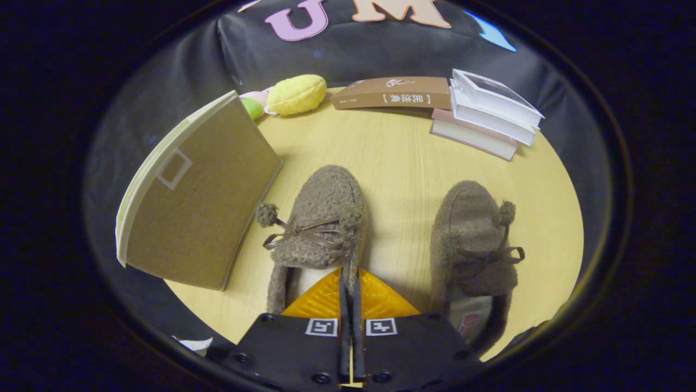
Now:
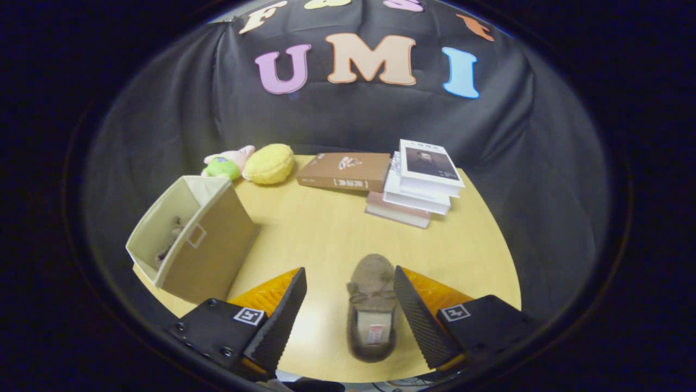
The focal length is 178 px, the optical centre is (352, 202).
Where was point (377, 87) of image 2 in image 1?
[410, 27]
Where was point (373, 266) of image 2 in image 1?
[476, 201]
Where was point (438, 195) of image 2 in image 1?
[520, 121]
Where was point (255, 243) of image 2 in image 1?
[278, 178]
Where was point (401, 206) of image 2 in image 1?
[479, 126]
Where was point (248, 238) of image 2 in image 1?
[268, 175]
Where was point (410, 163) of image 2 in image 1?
[477, 83]
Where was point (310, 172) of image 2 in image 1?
[350, 93]
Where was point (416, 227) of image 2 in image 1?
[499, 157]
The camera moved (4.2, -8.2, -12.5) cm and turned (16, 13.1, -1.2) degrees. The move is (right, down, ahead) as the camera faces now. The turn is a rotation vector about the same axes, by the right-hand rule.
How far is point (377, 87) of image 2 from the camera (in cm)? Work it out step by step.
Same point in image 1: (410, 27)
Lens distortion: too large to triangulate
Estimated depth ≈ 58.4 cm
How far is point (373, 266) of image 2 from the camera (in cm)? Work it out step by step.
Same point in image 1: (476, 201)
Lens distortion: too large to triangulate
Estimated depth ≈ 27.6 cm
